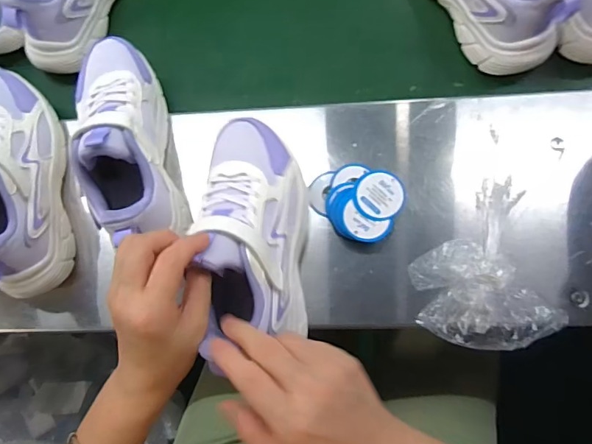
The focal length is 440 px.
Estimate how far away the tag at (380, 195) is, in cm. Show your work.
Edges: (354, 195), (405, 195)
True size parallel to the image plane ≈ 5.0 cm
Size in pixels = 405 − 354 = 51 px
Depth = focal length × true size / size in pixels = 440 × 5.0 / 51 = 43.1 cm
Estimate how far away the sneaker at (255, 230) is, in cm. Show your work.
Edges: (220, 131), (218, 374)
True size parallel to the image plane ≈ 20.3 cm
Size in pixels = √((220 − 218)² + (374 − 131)²) = 243 px
Depth = focal length × true size / size in pixels = 440 × 20.3 / 243 = 36.8 cm
